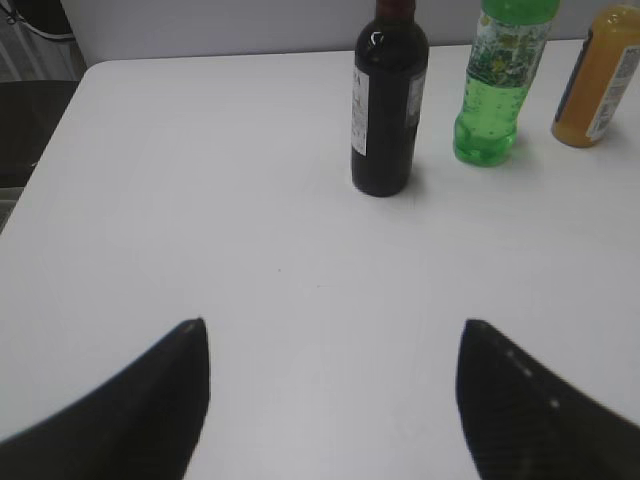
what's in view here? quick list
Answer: three bottles, a table, two gripper fingers
how far ahead of the gripper tips is the soda bottle @ 495,90 along its axis
No need to be exact. Tell me briefly.
Answer: Looks like 0.35 metres.
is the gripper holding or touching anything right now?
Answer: nothing, it's empty
Is the soda bottle @ 495,90 left or right of the robot hand? Tell me briefly.
Answer: Going by the photo, right.
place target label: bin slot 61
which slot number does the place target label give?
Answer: The label gives slot 61.
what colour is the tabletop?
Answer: The tabletop is white.
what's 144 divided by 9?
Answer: 144 divided by 9 is 16.
In the tool frame, what's the up-or-down component of the offset to the soda bottle @ 495,90 from the tool axis? No need to be exact. Tell me briefly.
Answer: Move 0.03 metres up.
